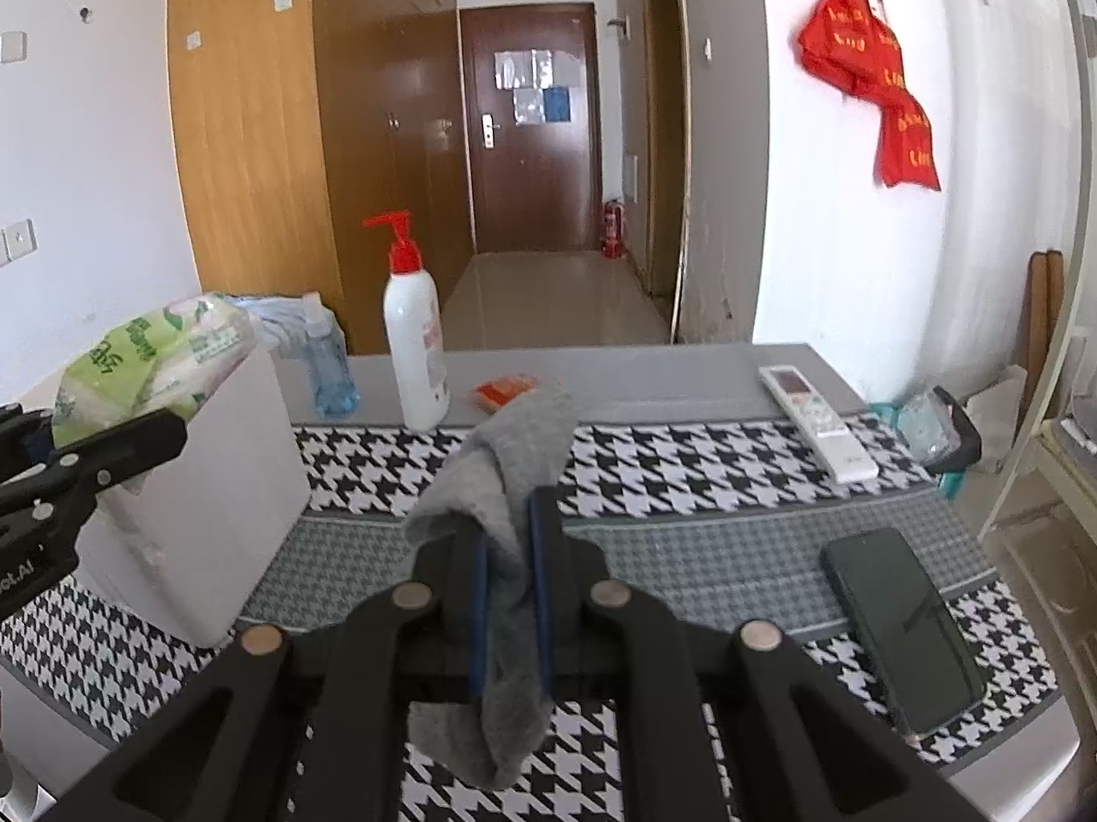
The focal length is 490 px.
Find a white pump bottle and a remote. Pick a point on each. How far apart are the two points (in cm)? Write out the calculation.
White pump bottle: pixel (415, 356), depth ≈ 41.8 cm
Remote: pixel (817, 419), depth ≈ 38.5 cm
Offset in the image plane ≈ 36.7 cm
Depth offset = 41.8 − 38.5 = 3.3 cm
Distance = √(offset in the image plane² + depth offset²) = √(36.7² + 3.3²) = 36.8 cm
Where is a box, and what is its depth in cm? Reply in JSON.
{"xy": [219, 516], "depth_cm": 25.8}
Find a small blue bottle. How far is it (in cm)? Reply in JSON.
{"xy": [328, 363], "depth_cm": 46.4}
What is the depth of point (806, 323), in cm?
128.8
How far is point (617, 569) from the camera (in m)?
0.297
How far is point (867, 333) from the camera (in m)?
1.276
